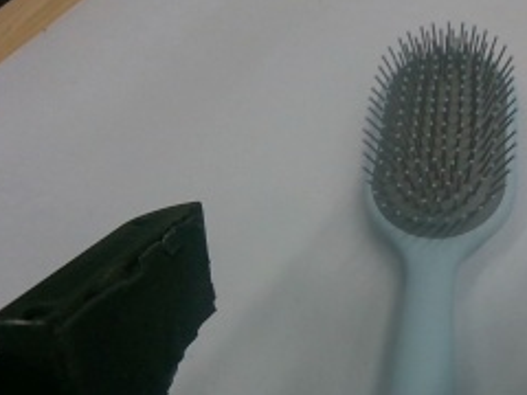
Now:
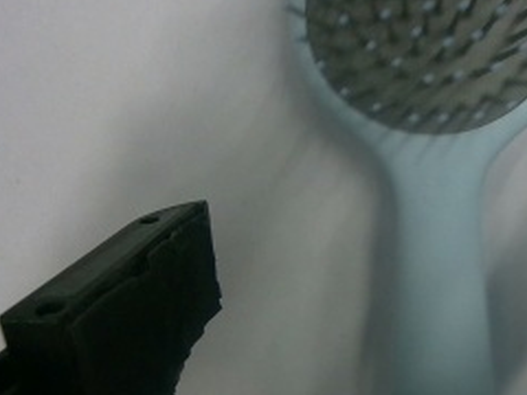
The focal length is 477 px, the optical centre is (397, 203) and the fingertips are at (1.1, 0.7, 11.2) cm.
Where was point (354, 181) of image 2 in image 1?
[385, 272]
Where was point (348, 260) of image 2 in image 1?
[371, 335]
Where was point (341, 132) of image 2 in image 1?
[381, 241]
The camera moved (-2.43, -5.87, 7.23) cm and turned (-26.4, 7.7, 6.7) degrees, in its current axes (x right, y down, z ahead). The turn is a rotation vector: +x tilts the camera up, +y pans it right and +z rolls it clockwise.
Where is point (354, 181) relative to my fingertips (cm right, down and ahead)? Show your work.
Same point in image 1: (385, 272)
Lens distortion: small
With the camera's turn undone = (385, 272) rotated by (26.4, -7.7, -6.7) degrees = (312, 51)
Shift in y = 51 - 181 = -130 px
Pixels from centre = 51 - 203 = -152 px
Depth = (focal length × move down - pixels from centre × move ahead) / shift = (477 × (-5.87) - (-152) × 7.23) / (-130) = (-2799.99 - (-1098.96)) / (-130) = -1701.03 / (-130) = 13.1 cm
Right of the camera = (x - centre x) × depth / focal length = (354 - 397) × 13.1 / 477 = -1.2 cm
Down from the camera = (y - centre y) × depth / focal length = (181 - 203) × 13.1 / 477 = -0.6 cm
Offset = (right, down, depth) - fingertips = (-1.2, -0.6, 13.1) - (1.1, 0.7, 11.2) = (-2.3, -1.3, 1.9) cm
Would the fingertips close on that exact spot? no
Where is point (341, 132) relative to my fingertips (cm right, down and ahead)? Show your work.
Same point in image 1: (381, 241)
Lens distortion: small
With the camera's turn undone = (381, 241) rotated by (26.4, -7.7, -6.7) degrees = (303, 17)
Shift in y = 17 - 132 = -115 px
Pixels from centre = 17 - 203 = -186 px
Depth = (focal length × move down - pixels from centre × move ahead) / shift = (477 × (-5.87) - (-186) × 7.23) / (-115) = (-2799.99 - (-1344.78)) / (-115) = -1455.21 / (-115) = 12.7 cm
Right of the camera = (x - centre x) × depth / focal length = (341 - 397) × 12.7 / 477 = -1.5 cm
Down from the camera = (y - centre y) × depth / focal length = (132 - 203) × 12.7 / 477 = -1.9 cm
Offset = (right, down, depth) - fingertips = (-1.5, -1.9, 12.7) - (1.1, 0.7, 11.2) = (-2.6, -2.6, 1.5) cm
Would the fingertips close on that exact spot? no
